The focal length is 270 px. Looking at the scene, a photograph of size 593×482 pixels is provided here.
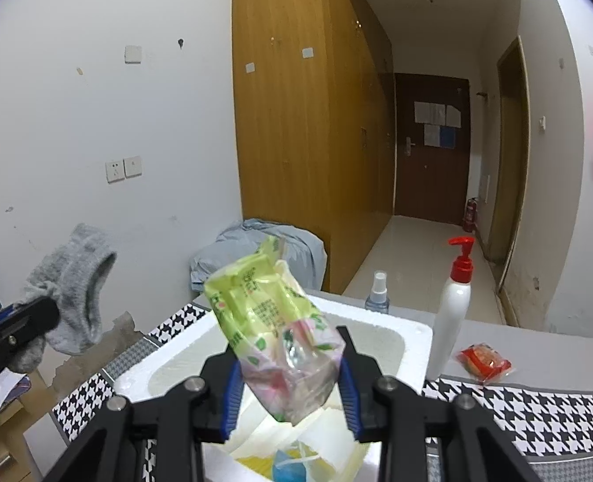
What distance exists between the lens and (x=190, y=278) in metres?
1.377

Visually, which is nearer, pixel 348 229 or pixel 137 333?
pixel 137 333

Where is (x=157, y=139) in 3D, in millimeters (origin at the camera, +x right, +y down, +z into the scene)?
(-629, -477, 1060)

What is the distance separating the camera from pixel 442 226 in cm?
332.2

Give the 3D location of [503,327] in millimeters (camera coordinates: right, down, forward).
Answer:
(399, 154, 382)

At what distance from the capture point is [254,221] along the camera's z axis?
1.659m

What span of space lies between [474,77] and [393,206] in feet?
7.577

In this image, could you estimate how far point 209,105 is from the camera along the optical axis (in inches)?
50.77

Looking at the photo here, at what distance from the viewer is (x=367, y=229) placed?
233.9 cm

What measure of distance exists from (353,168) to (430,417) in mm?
1787

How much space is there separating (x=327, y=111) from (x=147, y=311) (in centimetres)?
133.0

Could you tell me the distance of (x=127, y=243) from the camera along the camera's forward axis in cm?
100.9

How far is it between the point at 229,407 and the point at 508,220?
113.14 inches

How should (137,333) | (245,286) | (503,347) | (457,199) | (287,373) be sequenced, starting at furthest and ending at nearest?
1. (457,199)
2. (137,333)
3. (503,347)
4. (245,286)
5. (287,373)

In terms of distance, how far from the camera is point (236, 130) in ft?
4.991

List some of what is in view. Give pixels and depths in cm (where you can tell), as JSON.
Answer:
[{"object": "houndstooth cloth", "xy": [531, 408]}, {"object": "small spray bottle", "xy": [377, 298], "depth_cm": 35.3}, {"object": "red packet", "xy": [482, 359], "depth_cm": 30.0}, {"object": "red-pump white bottle", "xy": [454, 303], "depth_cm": 27.1}, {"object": "open foam box", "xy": [416, 337], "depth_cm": 18.0}]

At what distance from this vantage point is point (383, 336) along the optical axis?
197 mm

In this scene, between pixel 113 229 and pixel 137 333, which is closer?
pixel 113 229
